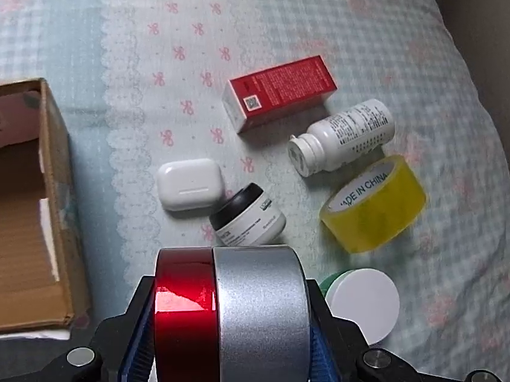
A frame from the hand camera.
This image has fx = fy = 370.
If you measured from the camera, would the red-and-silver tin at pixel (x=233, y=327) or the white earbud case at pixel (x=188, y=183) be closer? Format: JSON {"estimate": "red-and-silver tin"}
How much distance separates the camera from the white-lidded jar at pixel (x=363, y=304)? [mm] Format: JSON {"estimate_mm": 297}
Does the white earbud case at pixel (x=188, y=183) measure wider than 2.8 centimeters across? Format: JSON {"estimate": true}
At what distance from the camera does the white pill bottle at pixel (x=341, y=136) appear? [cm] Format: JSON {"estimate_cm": 33.1}
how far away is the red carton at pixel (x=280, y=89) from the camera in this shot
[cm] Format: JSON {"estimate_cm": 33.5}
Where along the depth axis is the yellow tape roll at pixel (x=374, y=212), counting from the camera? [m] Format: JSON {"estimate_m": 0.286}
